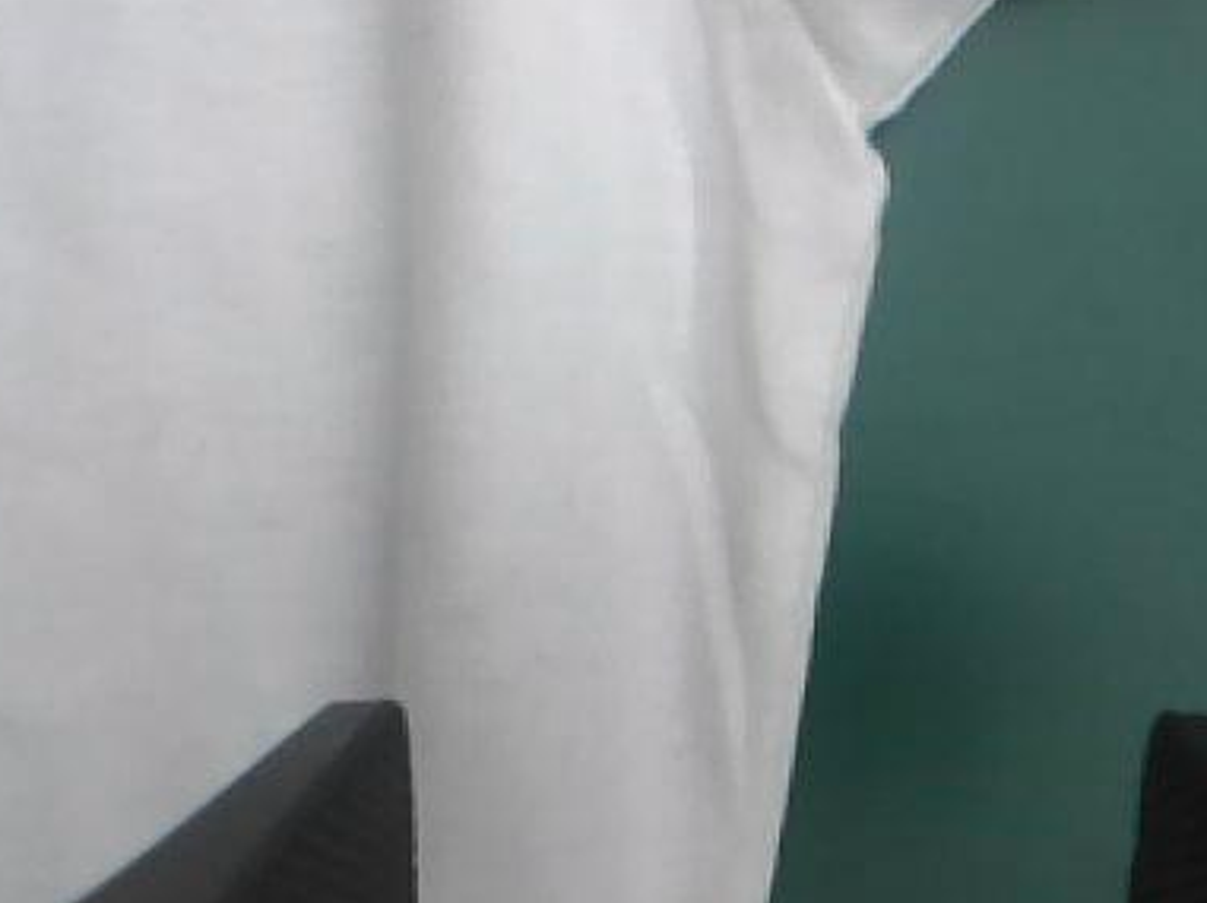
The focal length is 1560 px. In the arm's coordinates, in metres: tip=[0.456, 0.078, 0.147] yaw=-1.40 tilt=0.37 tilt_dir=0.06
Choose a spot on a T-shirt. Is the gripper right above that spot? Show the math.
T-shirt: at (315, 172)
Going straight down, the gripper lands at: (745, 681)
Offset right in the picture ≈ -0.052 m
Offset up in the picture ≈ 0.059 m
Picture right, in the arm's axes = (cos(yaw), sin(yaw)) = (cos(-1.40), sin(-1.40)) = (0.170, -0.985)
Picture up, in the arm's axes = (-sin(yaw), cos(yaw)) = (0.985, 0.170)
Move = offset right × picture right + offset up × picture up = -0.052 × (0.170, -0.985) + 0.059 × (0.985, 0.170) = (0.049, 0.061) m
New position = tip + move = (0.456, 0.078) + (0.049, 0.061) = (0.505, 0.139) m
Distance to move = √(0.049² + 0.061²) = 0.078 m
Lined up (within 0.02 m)? 0.078 ≥ 0.02, so no
